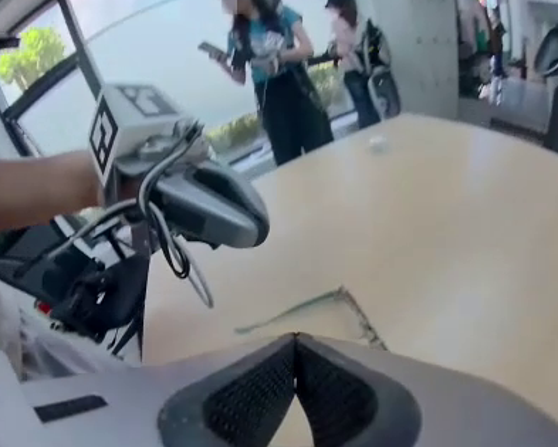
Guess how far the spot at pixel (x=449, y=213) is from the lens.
Somewhere near 29.4 cm.
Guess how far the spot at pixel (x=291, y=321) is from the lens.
Somewhere near 25.9 cm.
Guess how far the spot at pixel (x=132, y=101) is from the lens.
Somewhere near 16.9 cm.
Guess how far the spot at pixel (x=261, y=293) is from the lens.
Somewhere near 31.3 cm.
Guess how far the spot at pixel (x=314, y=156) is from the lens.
Somewhere near 63.8 cm.
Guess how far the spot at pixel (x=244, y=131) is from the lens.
Somewhere near 212.4 cm.
